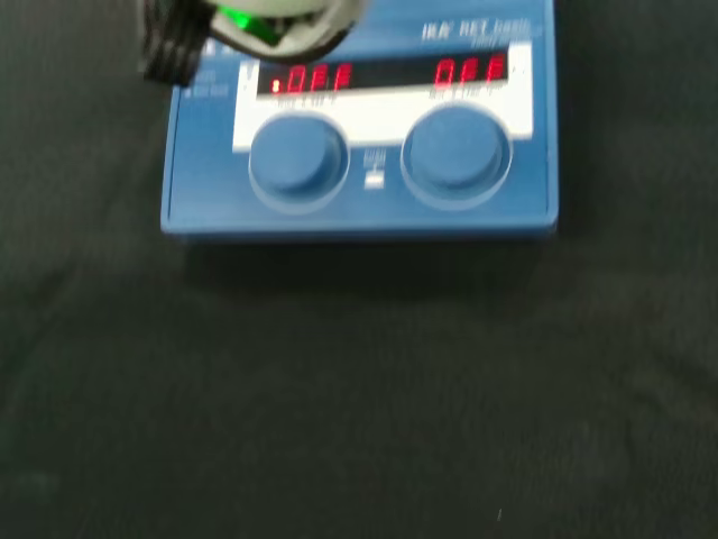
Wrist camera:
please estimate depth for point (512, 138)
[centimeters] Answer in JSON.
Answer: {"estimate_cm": 25.6}
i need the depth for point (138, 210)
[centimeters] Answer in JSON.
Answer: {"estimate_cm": 31.0}
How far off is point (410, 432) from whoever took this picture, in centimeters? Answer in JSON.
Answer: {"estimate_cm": 24.1}
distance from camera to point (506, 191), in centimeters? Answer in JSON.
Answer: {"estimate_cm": 25.0}
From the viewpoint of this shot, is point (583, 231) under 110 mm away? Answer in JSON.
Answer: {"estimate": false}
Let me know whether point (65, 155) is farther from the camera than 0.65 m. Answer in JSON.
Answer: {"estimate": false}
